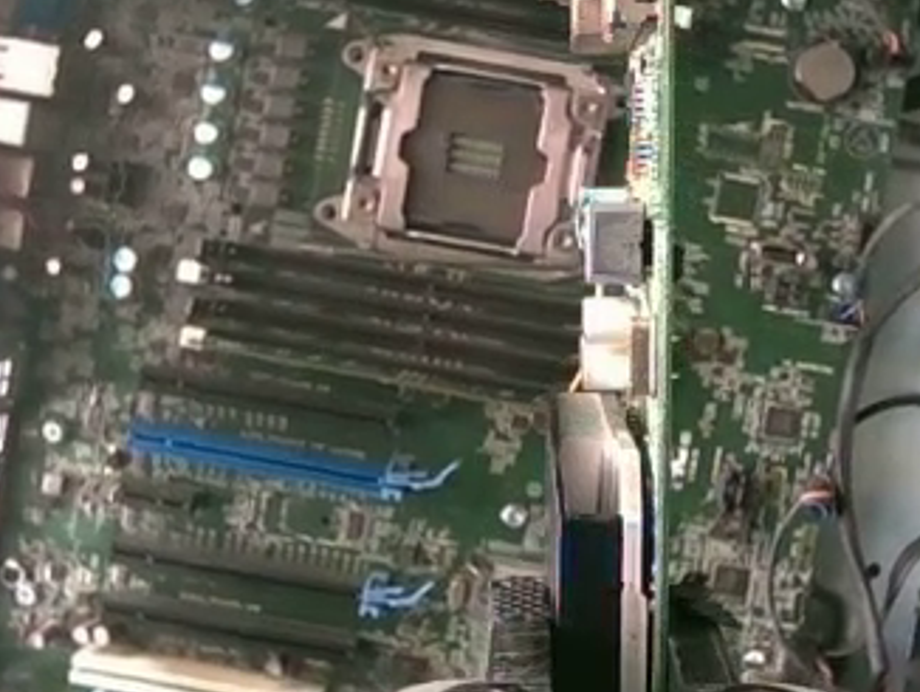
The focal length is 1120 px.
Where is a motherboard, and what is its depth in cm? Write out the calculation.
Location: (309, 165)
Endpoints: (12, 256), (831, 417)
Apparent span = sqrt((831 - 12)^2 + (417 - 256)^2) = 835 px
Physical span: about 29.1 cm
Depth = focal length * physical span / apparent span = 1120 * 29.1 / 835 = 39.0 cm
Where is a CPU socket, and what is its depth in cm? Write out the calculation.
Location: (478, 139)
Endpoints: (355, 136), (592, 178)
Apparent span = sqrt((592 - 355)^2 + (178 - 136)^2) = 241 px
Physical span: about 8.3 cm
Depth = focal length * physical span / apparent span = 1120 * 8.3 / 241 = 38.6 cm
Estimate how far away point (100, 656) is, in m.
0.381
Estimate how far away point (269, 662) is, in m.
0.385
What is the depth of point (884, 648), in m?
0.364
